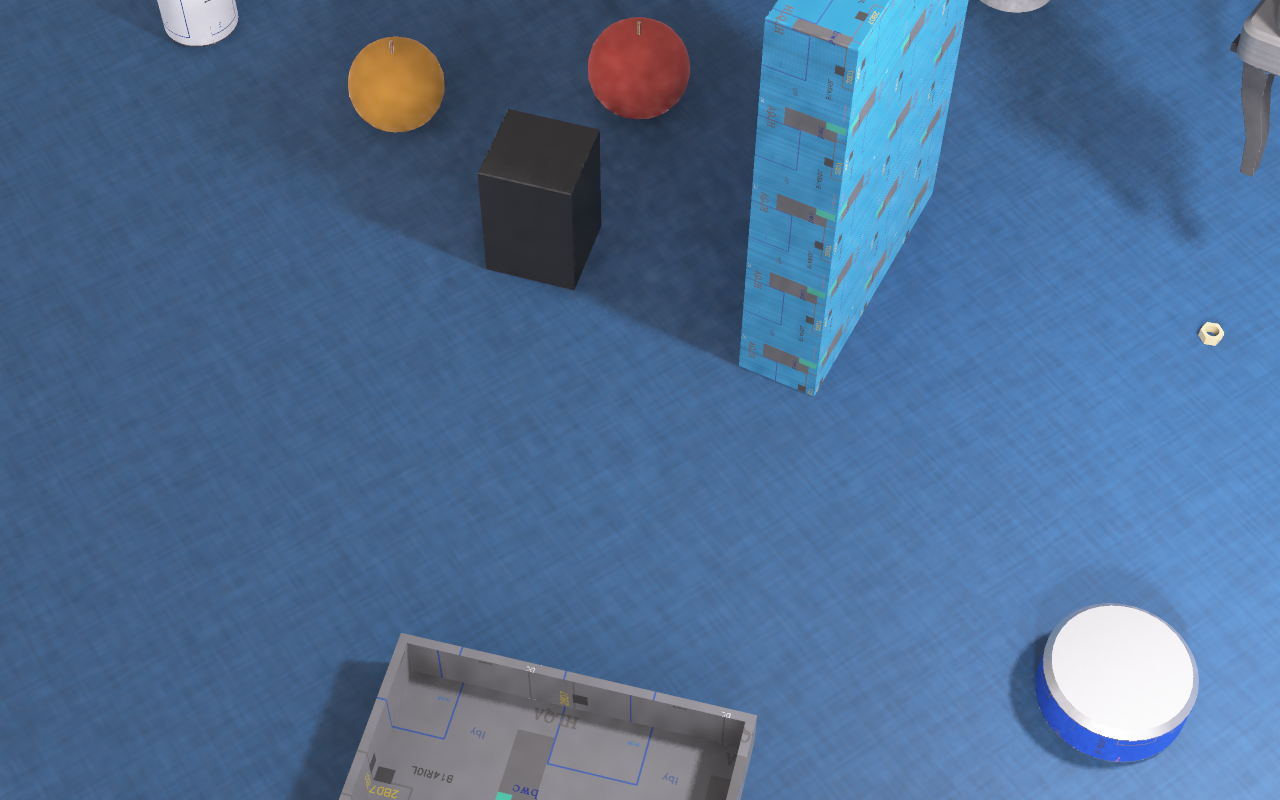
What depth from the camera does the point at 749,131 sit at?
1364mm

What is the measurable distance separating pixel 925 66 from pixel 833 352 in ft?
0.62

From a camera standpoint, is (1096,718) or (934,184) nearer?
(1096,718)

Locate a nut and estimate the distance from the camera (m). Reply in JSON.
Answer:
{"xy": [1212, 329], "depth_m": 1.260}

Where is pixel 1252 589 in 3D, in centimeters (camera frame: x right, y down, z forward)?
(35.8, 11.1, 115.1)

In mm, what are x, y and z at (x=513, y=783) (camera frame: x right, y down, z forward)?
(-69, 209, 1074)

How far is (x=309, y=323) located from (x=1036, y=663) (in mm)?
501

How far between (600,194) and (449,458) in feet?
0.69

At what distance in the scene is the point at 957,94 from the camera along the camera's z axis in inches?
54.56

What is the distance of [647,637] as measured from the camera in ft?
3.71

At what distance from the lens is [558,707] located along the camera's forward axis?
3.611ft

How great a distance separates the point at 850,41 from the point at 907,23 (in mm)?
85

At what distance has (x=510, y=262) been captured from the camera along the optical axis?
4.186ft

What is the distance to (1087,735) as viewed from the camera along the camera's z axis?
3.505 ft

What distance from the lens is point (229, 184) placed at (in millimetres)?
1333

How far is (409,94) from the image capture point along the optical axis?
131.9 centimetres

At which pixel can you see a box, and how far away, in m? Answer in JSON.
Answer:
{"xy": [839, 168], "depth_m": 1.062}

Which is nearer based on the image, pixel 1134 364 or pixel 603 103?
pixel 1134 364

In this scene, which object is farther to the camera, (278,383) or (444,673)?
(278,383)
